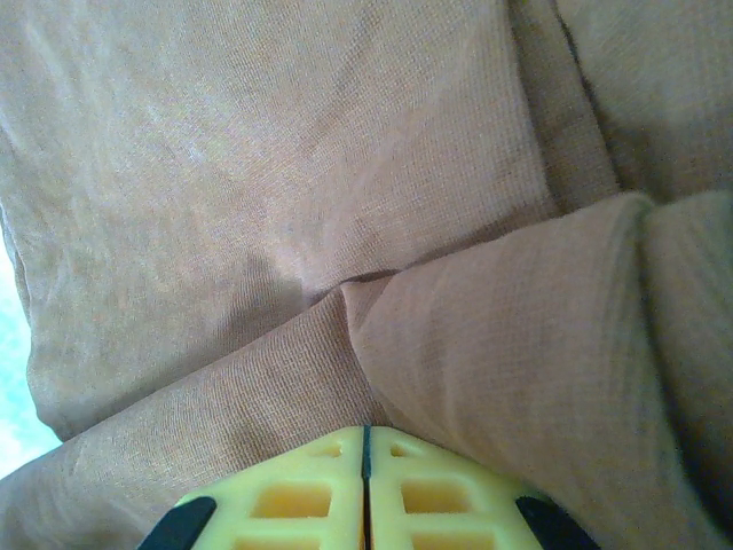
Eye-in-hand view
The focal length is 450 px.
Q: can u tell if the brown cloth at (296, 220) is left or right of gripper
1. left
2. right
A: 1
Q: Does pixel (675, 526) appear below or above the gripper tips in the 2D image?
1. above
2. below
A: 2
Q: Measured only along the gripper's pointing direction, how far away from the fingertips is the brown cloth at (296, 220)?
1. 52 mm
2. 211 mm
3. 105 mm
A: 1
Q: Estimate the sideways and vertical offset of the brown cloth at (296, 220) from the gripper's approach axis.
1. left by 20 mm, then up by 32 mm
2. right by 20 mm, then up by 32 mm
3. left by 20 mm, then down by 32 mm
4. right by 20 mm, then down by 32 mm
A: 1
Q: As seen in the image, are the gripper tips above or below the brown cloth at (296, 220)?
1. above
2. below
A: 2
